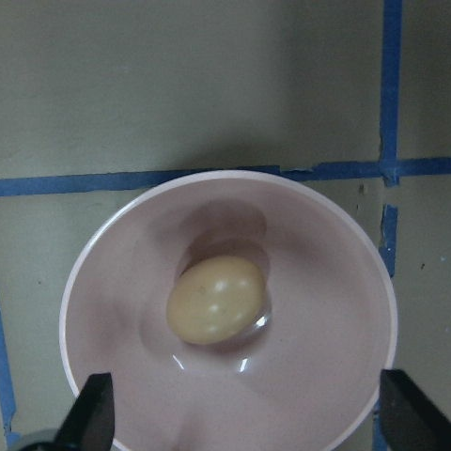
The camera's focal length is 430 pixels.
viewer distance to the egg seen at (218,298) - 8.7 inches
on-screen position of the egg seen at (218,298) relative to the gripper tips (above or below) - Above
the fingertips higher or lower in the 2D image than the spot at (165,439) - Higher
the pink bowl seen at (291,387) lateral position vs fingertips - Right: 1.2 inches
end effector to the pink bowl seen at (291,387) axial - 2.6 inches
